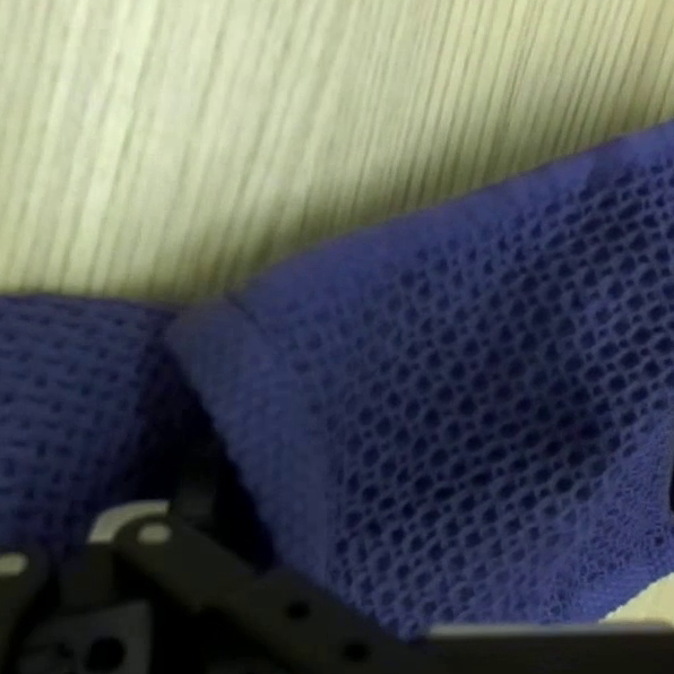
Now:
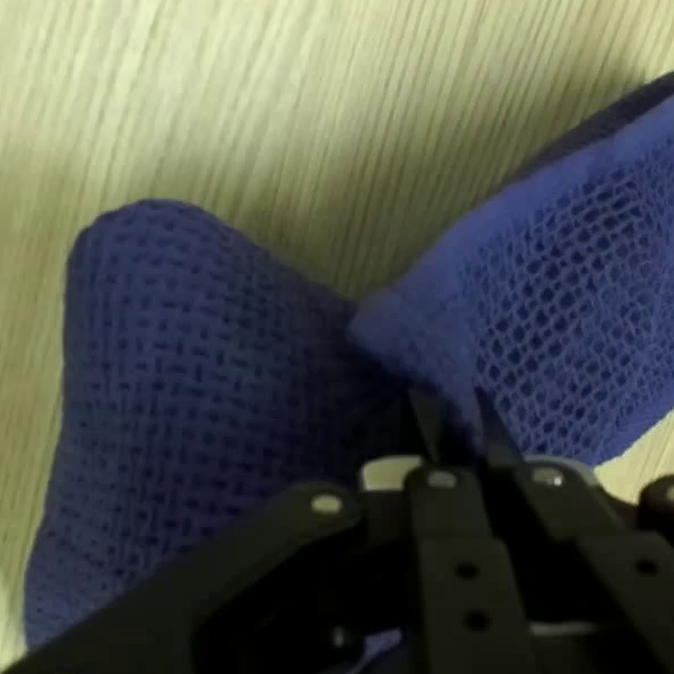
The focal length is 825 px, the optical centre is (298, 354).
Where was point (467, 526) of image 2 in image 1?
on the gripper
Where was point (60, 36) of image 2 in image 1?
[9, 171]
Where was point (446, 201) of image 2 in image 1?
hidden
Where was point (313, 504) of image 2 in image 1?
on the gripper
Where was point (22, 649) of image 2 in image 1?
out of view
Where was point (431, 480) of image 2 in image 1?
on the gripper
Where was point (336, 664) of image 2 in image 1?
out of view
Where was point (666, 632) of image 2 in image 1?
on the gripper
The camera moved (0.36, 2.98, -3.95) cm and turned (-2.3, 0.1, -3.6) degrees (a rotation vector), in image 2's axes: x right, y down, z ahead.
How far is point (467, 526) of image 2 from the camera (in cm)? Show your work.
In image 1: it moves with the camera, so can't triangulate
Depth: about 10.9 cm
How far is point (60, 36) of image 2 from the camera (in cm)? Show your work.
In image 1: (9, 171)
Lens distortion: small
Without the rotation = (9, 171) rotated by (2.3, -0.1, 3.6) degrees = (18, 118)
Shift in y = 118 - 36 = 82 px
Pixels from centre = 118 - 354 = -236 px
Depth = (focal length * move down - pixels from centre * move ahead) / shift = (825 * 2.98 - (-236) * (-3.95)) / 82 = (2458.5 - 932.2) / 82 = 1526.3 / 82 = 18.6 cm
